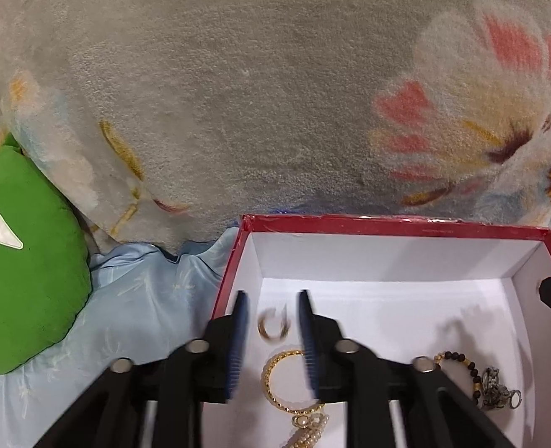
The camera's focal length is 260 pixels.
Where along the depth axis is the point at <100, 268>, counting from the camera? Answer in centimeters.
Close to 30.9 centimetres.
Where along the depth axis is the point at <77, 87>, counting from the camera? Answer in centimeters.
Close to 14.8 centimetres.
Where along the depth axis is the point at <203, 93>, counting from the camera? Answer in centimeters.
Close to 16.7 centimetres.
